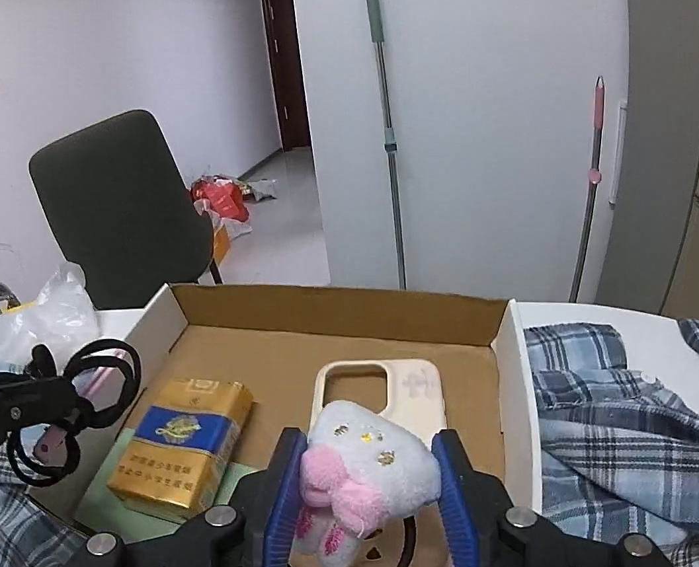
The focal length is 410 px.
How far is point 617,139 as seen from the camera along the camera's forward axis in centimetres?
96.2

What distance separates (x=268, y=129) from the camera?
3.623 m

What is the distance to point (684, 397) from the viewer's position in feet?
0.660

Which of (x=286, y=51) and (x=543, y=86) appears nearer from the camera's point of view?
(x=543, y=86)

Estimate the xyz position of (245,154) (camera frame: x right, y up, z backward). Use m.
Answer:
(-0.881, 1.105, -3.259)

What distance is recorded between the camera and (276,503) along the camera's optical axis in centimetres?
8.1

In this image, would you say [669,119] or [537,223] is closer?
[669,119]

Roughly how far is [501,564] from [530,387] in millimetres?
123

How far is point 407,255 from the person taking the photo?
1.341m

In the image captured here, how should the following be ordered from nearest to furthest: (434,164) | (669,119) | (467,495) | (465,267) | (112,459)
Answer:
(467,495)
(112,459)
(669,119)
(434,164)
(465,267)

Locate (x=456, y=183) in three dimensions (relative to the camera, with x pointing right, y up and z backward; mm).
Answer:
(318, 307, -1173)

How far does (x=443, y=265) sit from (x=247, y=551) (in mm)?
1314

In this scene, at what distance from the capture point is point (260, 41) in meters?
3.260

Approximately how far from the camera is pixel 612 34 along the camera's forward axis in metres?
0.798

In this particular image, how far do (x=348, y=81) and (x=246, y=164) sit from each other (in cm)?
240.6

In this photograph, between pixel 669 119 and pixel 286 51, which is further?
pixel 286 51

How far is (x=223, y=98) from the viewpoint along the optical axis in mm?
2838

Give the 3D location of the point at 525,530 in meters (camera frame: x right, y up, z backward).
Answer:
(0.036, -0.049, -0.065)

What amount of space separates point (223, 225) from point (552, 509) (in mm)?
2203

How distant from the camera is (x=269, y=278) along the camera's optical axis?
1.869 meters

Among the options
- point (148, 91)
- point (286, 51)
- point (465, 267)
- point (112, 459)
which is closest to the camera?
point (112, 459)

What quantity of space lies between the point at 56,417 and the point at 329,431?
4.98 inches

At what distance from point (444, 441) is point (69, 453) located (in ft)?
0.538
